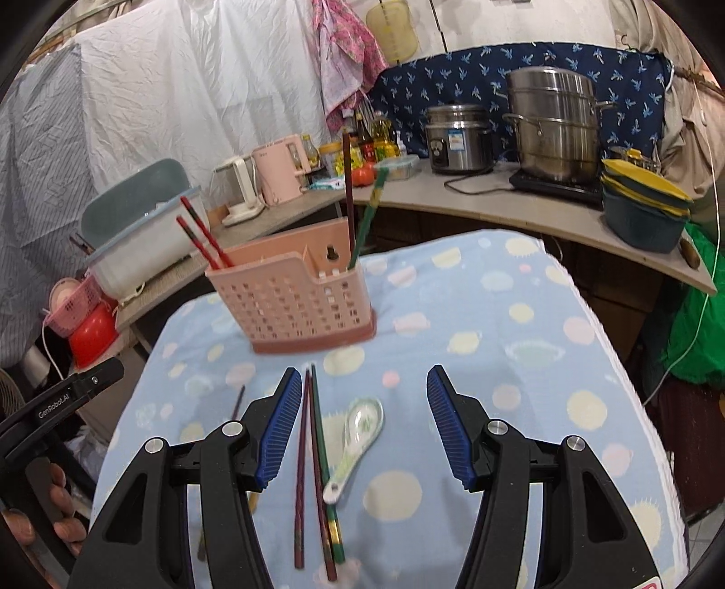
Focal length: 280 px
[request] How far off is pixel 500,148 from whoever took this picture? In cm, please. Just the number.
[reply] 97.1
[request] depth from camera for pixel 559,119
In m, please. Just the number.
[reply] 0.449
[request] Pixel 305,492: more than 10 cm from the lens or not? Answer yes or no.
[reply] yes
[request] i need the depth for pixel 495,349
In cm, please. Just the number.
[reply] 29.4
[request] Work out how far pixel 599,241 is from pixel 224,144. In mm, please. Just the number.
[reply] 1186
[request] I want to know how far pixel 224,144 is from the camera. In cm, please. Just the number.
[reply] 83.8
